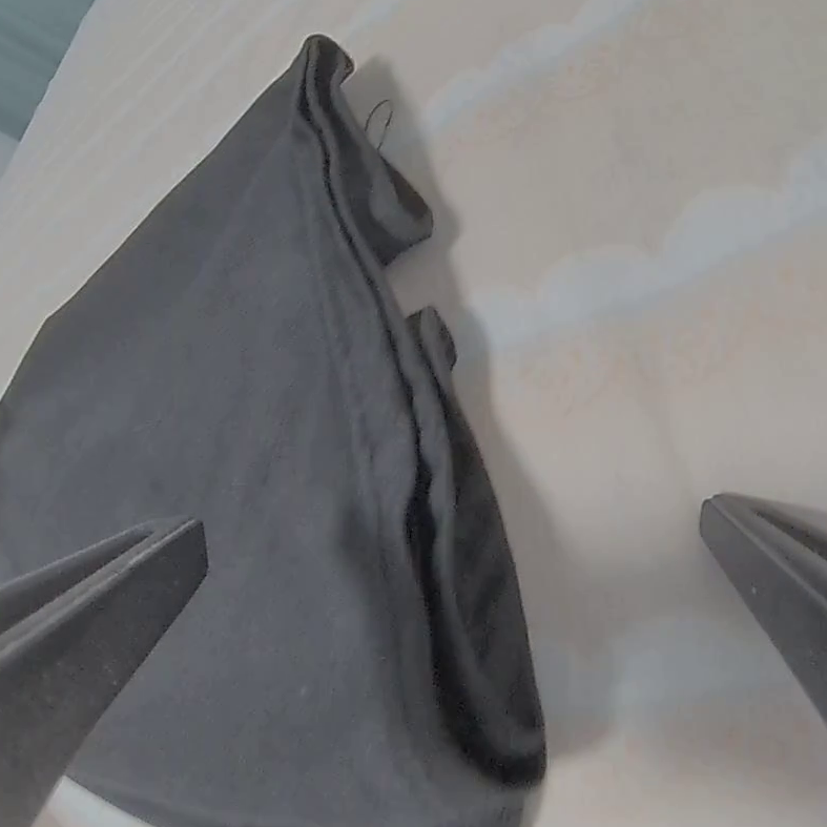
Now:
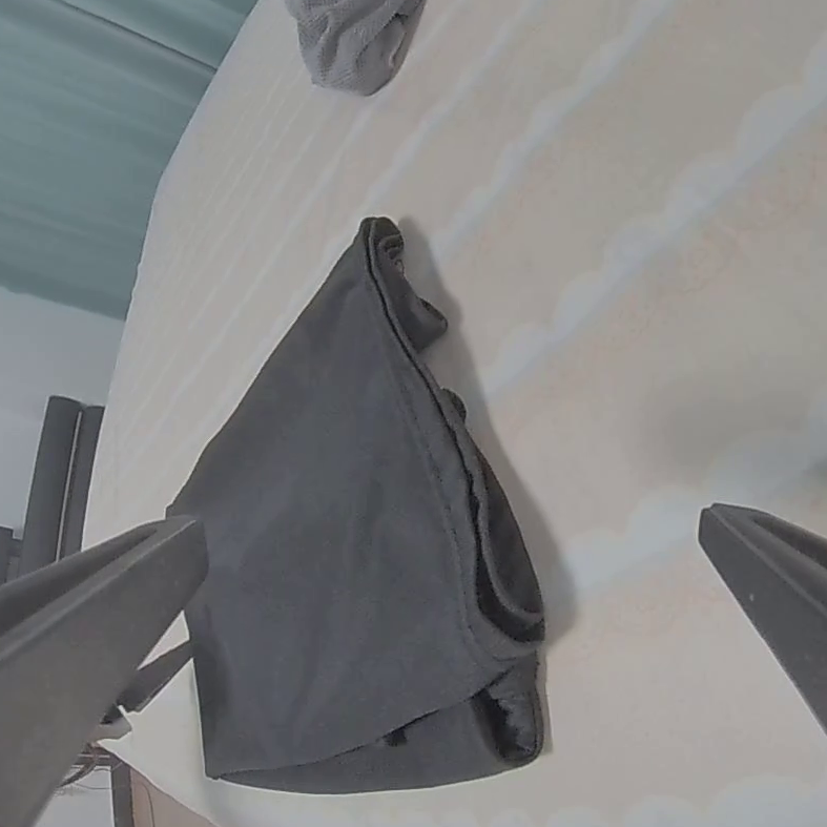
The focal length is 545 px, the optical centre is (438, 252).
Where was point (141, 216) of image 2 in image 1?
[70, 34]
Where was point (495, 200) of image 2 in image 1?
[583, 41]
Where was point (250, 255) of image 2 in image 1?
[174, 75]
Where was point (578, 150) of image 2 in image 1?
[751, 1]
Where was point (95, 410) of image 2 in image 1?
out of view
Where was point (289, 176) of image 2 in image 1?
out of view
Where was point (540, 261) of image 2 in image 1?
[662, 142]
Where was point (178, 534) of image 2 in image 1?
on the gripper
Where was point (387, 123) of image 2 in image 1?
out of view
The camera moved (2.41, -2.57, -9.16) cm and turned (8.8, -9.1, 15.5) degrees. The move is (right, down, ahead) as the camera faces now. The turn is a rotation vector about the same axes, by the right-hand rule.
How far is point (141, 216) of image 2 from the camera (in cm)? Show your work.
In image 1: (70, 34)
Lens distortion: too large to triangulate
Depth by eye ≈ 205.9 cm
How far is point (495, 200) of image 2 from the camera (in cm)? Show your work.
In image 1: (583, 41)
Lens distortion: too large to triangulate
Depth by eye ≈ 23.6 cm
